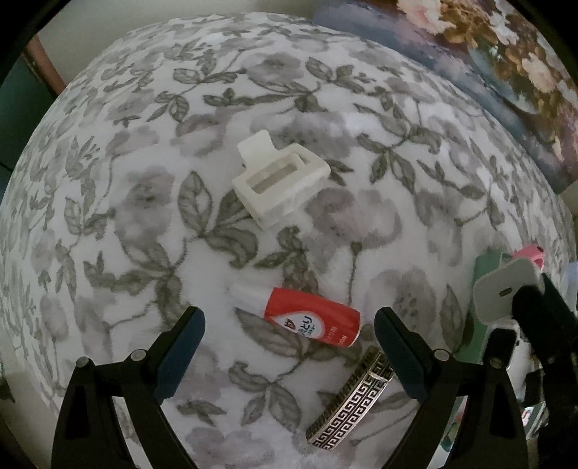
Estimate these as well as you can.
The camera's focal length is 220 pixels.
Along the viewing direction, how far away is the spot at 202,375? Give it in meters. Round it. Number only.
0.12

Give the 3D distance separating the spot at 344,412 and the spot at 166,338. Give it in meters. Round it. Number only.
0.11

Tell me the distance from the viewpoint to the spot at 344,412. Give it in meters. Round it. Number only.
0.11

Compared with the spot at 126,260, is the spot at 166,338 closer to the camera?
Yes.

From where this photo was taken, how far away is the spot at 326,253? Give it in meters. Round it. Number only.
0.14

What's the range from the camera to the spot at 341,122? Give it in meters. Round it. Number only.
0.16

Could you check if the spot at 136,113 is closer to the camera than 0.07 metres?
No.

